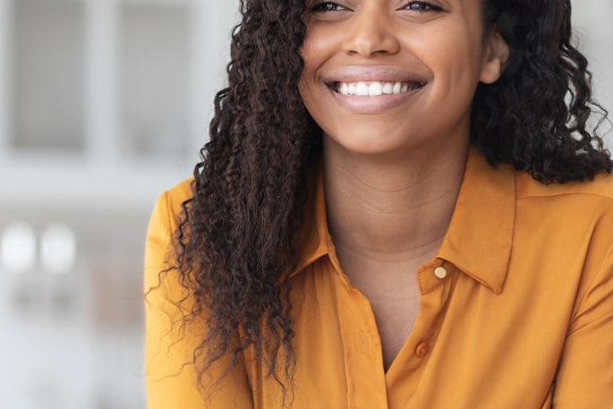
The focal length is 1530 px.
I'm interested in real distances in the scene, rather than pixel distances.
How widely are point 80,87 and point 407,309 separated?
66.0 inches

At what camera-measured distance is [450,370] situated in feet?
5.00

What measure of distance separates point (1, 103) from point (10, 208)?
0.73 ft

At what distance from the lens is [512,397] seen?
1502mm

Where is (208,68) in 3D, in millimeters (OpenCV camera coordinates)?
(-206, -285, 3217)

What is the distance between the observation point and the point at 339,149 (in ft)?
5.44

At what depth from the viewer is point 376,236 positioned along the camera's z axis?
5.41ft

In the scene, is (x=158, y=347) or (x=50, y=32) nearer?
(x=158, y=347)

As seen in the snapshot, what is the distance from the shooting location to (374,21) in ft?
5.05

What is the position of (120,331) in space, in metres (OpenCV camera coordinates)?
(-0.42, 0.29, 3.44)

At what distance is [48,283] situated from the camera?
3393 millimetres

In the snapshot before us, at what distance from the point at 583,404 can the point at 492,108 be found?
0.38 metres

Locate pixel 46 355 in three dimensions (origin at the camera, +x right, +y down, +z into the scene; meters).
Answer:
(-0.58, 0.34, 3.41)

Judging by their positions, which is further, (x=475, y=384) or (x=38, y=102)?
(x=38, y=102)

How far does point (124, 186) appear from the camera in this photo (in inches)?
123

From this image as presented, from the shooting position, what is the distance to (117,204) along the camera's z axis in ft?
10.3

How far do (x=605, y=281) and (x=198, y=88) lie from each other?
178 cm

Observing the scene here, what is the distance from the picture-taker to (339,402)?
1538 millimetres

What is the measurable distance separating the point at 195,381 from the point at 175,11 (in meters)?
1.84

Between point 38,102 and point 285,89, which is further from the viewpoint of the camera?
point 38,102

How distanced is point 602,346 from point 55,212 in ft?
6.11
